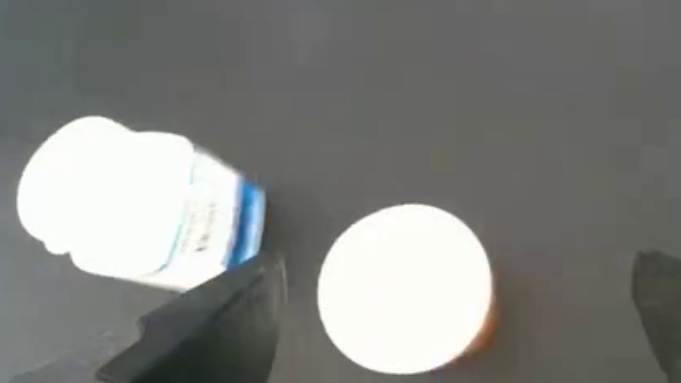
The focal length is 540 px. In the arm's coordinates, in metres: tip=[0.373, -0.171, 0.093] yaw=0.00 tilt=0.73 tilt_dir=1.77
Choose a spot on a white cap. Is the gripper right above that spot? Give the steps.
White cap: at (406, 274)
Spot straight below the gripper: (470, 302)
Offset right in the picture ≈ -0.017 m
Offset up in the picture ≈ 0.008 m
Picture right, in the arm's axes = (cos(yaw), sin(yaw)) = (cos(0.00), sin(0.00)) = (1.000, 0.000)
Picture up, in the arm's axes = (-sin(yaw), cos(yaw)) = (0.000, 1.000)
Move = offset right × picture right + offset up × picture up = -0.017 × (1.000, 0.000) + 0.008 × (0.000, 1.000) = (-0.017, 0.008) m
Goal = tip + move = (0.373, -0.171) + (-0.017, 0.008) = (0.356, -0.163) m
Length of the move = √((-0.017)² + 0.008²) = 0.019 m
Lined up (within 0.02 m)? 0.019 < 0.02, so yes
